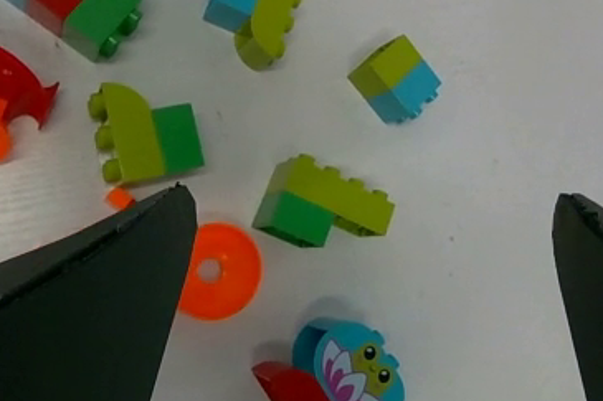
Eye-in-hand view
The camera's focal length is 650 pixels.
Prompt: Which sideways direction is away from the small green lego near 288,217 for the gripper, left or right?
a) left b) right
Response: b)

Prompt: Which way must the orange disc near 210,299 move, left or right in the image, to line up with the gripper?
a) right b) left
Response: a)

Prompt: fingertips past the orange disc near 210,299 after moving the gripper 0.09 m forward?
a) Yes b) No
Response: a)

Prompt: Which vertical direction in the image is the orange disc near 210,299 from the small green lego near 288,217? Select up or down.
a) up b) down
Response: b)

